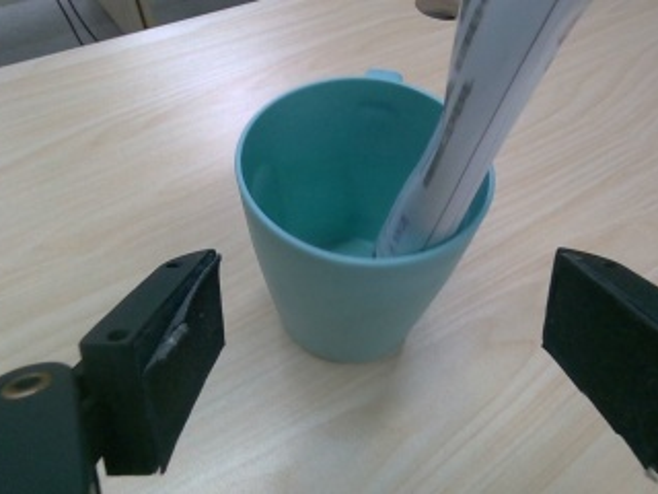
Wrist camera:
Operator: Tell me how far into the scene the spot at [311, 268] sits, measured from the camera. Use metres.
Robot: It's about 0.133 m away.
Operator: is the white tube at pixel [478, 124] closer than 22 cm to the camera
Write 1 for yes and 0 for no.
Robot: 1
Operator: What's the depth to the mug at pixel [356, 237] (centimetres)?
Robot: About 24.1 cm.
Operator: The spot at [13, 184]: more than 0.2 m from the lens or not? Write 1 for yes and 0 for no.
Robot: 1
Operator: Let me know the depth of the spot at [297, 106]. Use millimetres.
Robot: It's roughly 171 mm from the lens.
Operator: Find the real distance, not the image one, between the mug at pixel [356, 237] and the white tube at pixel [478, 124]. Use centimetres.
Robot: 14.0 cm
